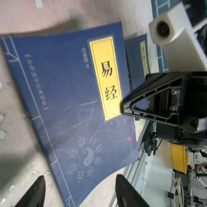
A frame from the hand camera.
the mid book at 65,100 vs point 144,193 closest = the mid book at 65,100
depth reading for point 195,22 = 5.7 inches
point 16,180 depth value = 3.4 inches
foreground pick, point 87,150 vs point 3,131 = point 3,131
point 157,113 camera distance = 6.6 inches
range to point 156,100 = 6.7 inches
